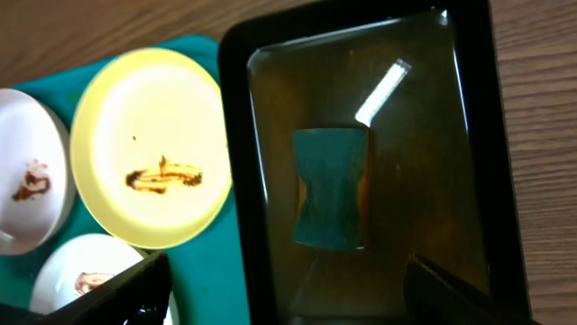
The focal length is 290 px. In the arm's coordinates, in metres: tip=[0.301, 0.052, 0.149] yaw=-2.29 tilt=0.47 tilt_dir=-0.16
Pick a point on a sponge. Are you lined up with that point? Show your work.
Sponge: at (331, 188)
Going straight down, the gripper lands at: (331, 203)
Error right in the image ≈ 0.000 m
Error up in the image ≈ 0.011 m
Image right, in the arm's axes = (cos(yaw), sin(yaw)) = (cos(-2.29), sin(-2.29)) = (-0.659, -0.752)
Image up, in the arm's axes = (-sin(yaw), cos(yaw)) = (0.752, -0.659)
Move = error right * image right + error up * image up = 0.000 * (-0.659, -0.752) + 0.011 * (0.752, -0.659) = (0.008, -0.007) m
Goal = tip + move = (0.301, 0.052) + (0.008, -0.007) = (0.309, 0.045) m
Length of the move = sqrt(0.008^2 + (-0.007)^2) = 0.011 m
Lined up (within 0.02 m)? 0.011 < 0.02, so yes
